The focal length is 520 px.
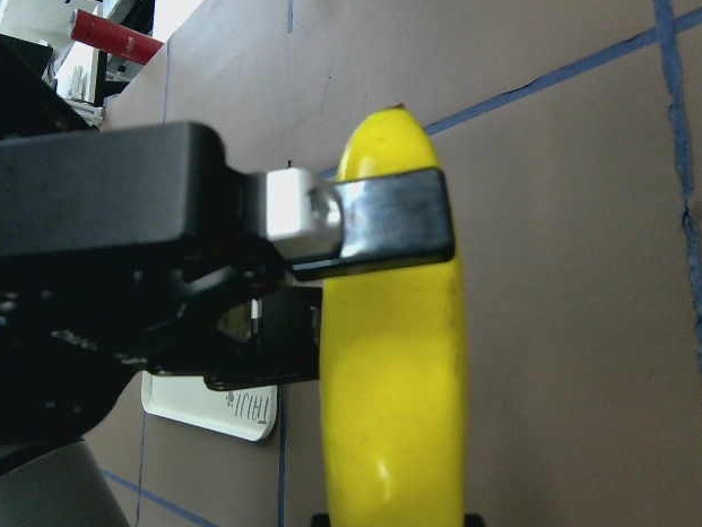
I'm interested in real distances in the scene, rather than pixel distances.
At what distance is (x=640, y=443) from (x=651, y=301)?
3.20 inches

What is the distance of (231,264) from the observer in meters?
0.121

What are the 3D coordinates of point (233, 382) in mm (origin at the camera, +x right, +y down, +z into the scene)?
(-47, 48, 209)

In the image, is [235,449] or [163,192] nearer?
[163,192]

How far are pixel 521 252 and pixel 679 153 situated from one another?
11.2cm

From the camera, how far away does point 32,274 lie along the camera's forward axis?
0.360 ft

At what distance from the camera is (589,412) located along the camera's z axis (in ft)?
1.054

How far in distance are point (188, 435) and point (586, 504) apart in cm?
55.6

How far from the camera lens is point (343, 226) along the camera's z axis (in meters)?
0.117

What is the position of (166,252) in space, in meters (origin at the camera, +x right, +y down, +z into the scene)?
(-0.037, -0.002, 0.105)

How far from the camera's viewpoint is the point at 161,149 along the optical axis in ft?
0.363

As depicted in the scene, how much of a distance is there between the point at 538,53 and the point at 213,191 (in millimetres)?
342

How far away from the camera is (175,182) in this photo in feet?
0.352

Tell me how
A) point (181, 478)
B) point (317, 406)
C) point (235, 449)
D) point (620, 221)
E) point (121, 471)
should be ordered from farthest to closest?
point (121, 471)
point (181, 478)
point (235, 449)
point (317, 406)
point (620, 221)

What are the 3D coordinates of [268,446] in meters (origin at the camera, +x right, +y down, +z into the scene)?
(-0.091, 0.201, 0.575)

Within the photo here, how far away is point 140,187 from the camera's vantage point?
108 mm

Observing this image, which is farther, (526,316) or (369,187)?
(526,316)

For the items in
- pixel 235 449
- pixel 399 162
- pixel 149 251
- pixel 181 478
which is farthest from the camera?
pixel 181 478

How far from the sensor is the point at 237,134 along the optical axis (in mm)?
720

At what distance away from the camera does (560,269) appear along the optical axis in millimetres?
346

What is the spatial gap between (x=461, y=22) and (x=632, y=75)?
162 mm

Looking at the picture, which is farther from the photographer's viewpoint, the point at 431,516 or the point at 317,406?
the point at 317,406

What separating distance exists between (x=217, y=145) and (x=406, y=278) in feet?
0.178
